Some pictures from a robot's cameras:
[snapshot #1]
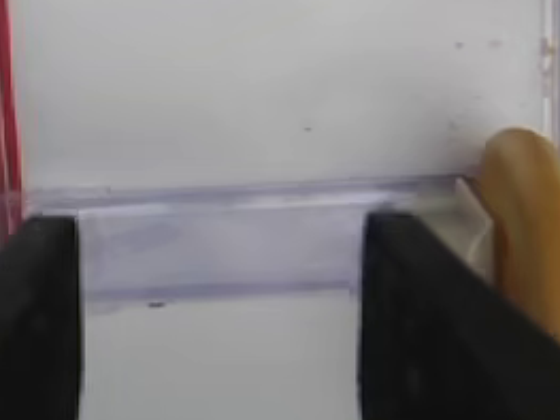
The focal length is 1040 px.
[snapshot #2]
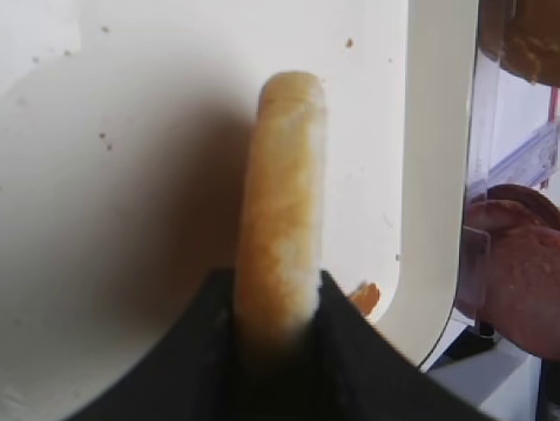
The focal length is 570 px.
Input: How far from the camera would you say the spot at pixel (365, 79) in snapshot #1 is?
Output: 31 cm
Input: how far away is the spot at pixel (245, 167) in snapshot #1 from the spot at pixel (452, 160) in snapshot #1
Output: 6 cm
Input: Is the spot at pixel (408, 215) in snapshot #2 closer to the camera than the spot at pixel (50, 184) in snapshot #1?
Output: Yes
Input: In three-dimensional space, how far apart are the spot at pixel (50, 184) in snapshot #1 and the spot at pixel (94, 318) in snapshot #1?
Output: 4 cm
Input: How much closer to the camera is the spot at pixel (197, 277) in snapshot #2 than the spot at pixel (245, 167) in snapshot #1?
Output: 14 cm
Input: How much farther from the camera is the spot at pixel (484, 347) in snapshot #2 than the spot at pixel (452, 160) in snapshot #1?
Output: 11 cm
